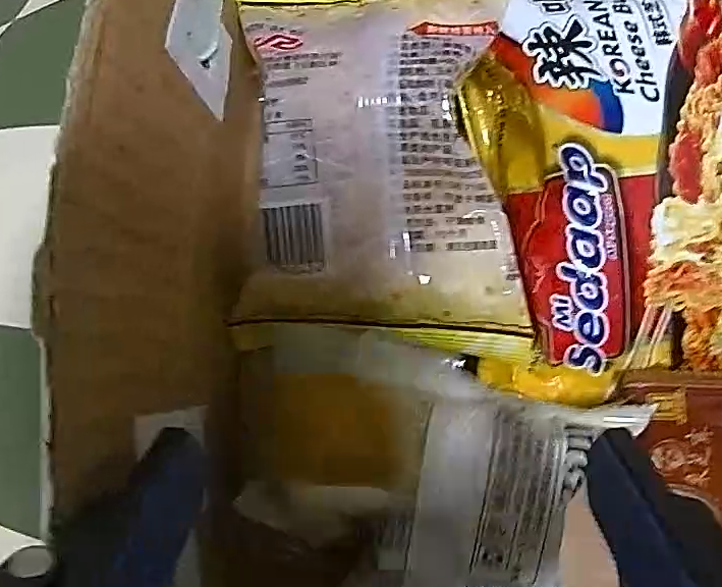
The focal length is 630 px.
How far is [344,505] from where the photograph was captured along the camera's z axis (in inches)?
6.71

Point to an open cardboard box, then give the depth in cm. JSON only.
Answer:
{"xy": [145, 106], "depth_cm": 12.9}

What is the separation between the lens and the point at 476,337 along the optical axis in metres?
0.17

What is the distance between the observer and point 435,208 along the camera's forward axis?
0.520 ft

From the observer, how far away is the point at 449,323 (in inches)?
6.51

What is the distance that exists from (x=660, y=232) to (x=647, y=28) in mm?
66

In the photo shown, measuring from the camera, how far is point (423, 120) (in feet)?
0.51

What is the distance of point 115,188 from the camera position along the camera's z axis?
0.392ft

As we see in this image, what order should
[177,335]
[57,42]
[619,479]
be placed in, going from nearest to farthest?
1. [619,479]
2. [177,335]
3. [57,42]

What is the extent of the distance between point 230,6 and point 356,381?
12.0 cm

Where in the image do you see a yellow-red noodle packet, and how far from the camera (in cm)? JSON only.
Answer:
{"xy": [611, 185], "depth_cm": 16.1}

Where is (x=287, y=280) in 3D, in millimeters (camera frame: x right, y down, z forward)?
(-20, -3, 169)

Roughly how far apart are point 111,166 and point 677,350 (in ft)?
0.53

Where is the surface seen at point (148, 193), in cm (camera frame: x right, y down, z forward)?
(-4.8, -2.2, 13.4)

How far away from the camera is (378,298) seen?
16.5 cm

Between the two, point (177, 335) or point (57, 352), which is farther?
point (177, 335)

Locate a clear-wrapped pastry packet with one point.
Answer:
(470, 523)

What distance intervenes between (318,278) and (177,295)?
0.125 feet

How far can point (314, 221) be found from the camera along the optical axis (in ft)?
0.53

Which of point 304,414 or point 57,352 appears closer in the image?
point 57,352
